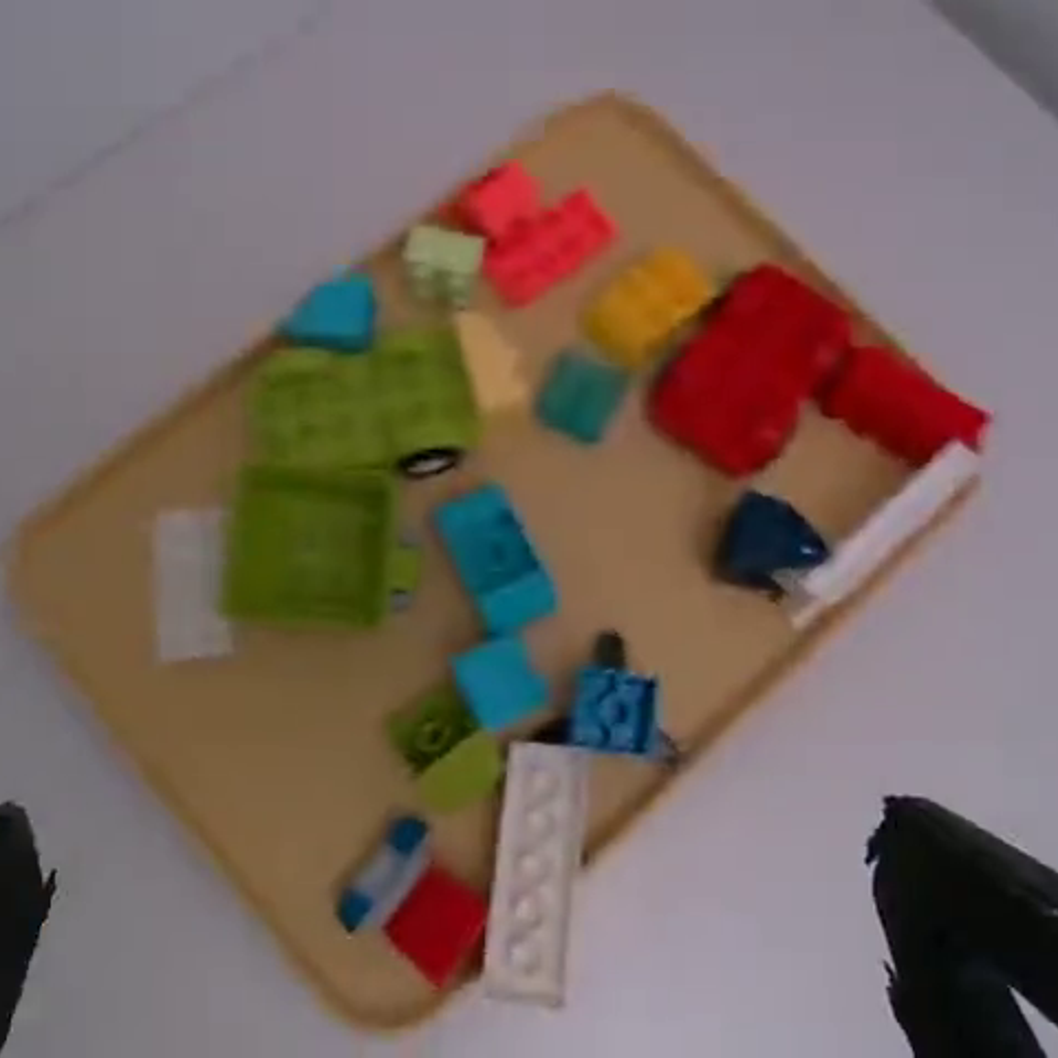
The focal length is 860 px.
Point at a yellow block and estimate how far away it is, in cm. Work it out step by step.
Location: (649, 305)
Endpoints: (602, 350), (694, 258)
Apparent size = sqrt((694 - 602)^2 + (350 - 258)^2) = 130 px
True size: about 6.1 cm
Distance = focal length * true size / apparent size = 860 * 6.1 / 130 = 40.4 cm
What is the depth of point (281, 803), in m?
0.354
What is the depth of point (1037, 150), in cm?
44.2
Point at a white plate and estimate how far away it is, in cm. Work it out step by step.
Location: (536, 873)
Endpoints: (520, 1000), (552, 746)
Apparent size = sqrt((552 - 520)^2 + (1000 - 746)^2) = 256 px
True size: about 9.4 cm
Distance = focal length * true size / apparent size = 860 * 9.4 / 256 = 31.6 cm
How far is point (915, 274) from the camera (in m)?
0.424
